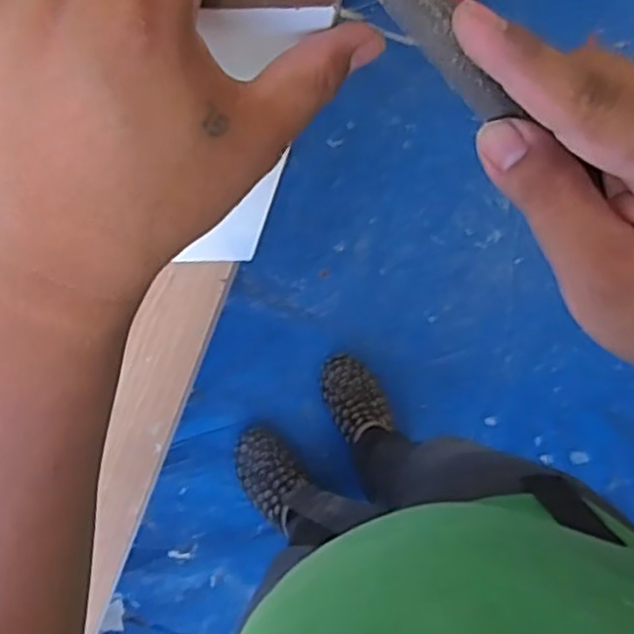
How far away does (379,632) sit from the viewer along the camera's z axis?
308mm

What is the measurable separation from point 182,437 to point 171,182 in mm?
1155

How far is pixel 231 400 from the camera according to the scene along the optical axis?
1.326 metres

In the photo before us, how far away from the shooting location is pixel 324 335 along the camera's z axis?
1366 millimetres

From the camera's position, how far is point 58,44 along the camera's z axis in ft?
0.544

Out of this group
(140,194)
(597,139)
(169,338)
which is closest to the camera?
(140,194)

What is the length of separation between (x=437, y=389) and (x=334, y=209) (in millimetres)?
391

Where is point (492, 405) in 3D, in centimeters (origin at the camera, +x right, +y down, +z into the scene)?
(31.3, 15.3, 138.1)

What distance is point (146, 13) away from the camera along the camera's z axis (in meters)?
0.166

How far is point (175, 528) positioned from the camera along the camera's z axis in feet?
4.166

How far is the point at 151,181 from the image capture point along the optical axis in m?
0.187

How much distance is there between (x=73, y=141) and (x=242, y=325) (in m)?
1.153

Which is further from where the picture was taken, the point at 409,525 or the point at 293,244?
the point at 293,244

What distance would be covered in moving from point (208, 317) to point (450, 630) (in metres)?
0.463

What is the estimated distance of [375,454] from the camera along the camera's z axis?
118.0 centimetres

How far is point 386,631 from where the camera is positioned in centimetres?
30.7

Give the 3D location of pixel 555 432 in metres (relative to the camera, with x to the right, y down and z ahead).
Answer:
(0.418, 0.196, 1.373)

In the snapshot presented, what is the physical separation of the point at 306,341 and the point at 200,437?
0.883 feet

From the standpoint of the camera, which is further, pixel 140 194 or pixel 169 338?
pixel 169 338

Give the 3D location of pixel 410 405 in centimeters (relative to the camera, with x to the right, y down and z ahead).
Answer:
(16.6, 15.8, 138.0)

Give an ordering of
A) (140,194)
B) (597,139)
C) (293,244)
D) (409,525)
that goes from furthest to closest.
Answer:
1. (293,244)
2. (409,525)
3. (597,139)
4. (140,194)

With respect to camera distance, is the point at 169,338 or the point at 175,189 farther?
the point at 169,338

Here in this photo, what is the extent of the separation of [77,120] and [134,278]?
4.9cm
